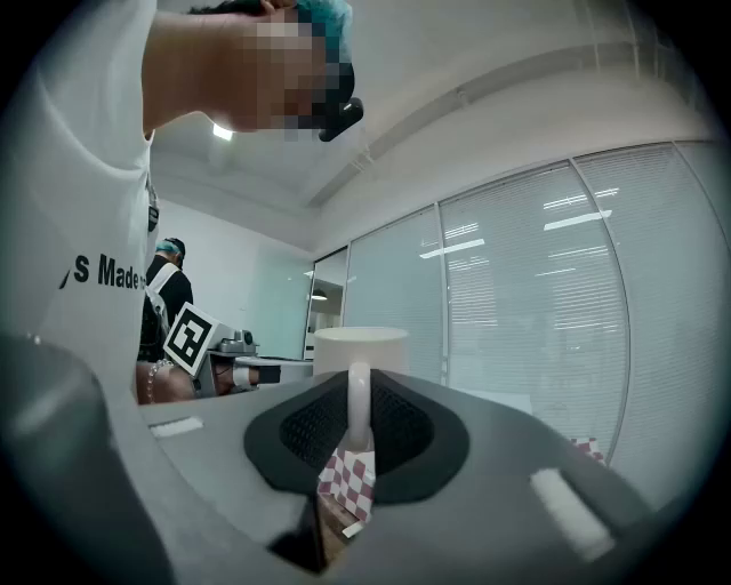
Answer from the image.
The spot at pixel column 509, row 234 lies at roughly 96.0 cm from the camera.
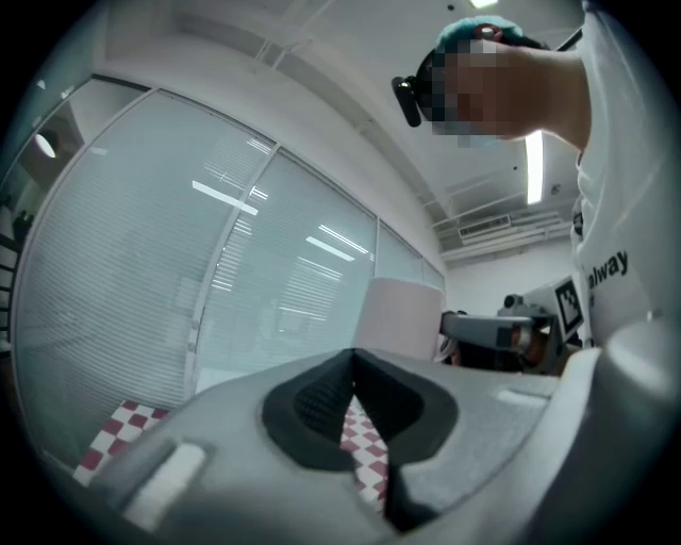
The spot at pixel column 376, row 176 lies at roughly 186.1 cm from the camera.
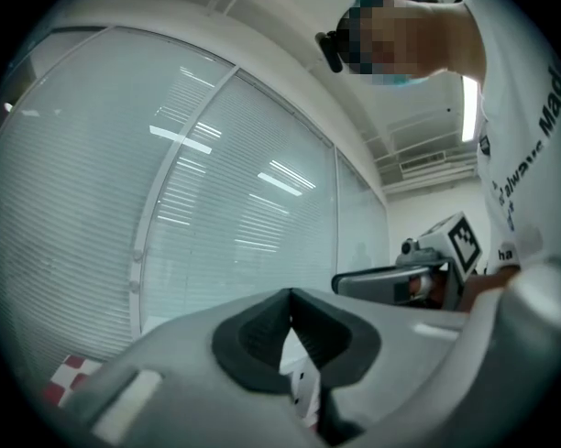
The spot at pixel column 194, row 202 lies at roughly 49.7 cm from the camera.
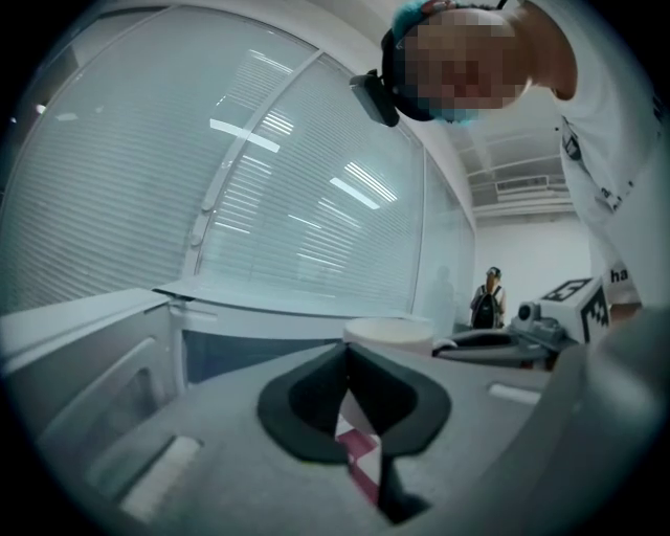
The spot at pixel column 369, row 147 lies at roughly 78.1 cm from the camera.
